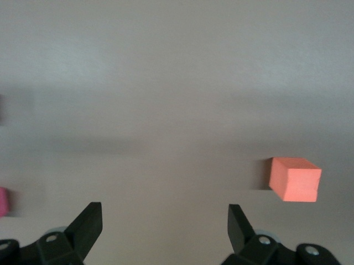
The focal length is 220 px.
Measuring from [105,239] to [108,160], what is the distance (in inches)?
7.37

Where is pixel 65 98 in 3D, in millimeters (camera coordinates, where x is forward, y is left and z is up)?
(393, 209, 67)

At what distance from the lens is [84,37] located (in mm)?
367

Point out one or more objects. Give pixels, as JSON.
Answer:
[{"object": "pinkish-red cube", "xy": [2, 201]}]

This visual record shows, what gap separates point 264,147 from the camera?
1.353 feet

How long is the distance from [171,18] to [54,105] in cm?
26.5

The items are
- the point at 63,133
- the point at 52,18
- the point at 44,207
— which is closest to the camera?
the point at 52,18

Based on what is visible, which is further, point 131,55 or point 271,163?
point 271,163

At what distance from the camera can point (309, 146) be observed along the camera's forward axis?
41.1cm

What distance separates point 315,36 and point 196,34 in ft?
0.667

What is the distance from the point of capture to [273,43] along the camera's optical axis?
36.7cm

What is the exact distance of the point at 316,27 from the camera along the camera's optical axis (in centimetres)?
35.9

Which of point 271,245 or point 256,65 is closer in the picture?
point 271,245

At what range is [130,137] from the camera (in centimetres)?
41.0

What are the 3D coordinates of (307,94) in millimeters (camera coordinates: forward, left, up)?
(387, -234, 74)

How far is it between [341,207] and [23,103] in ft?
2.174

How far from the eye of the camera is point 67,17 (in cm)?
35.9

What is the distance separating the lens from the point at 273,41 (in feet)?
1.199
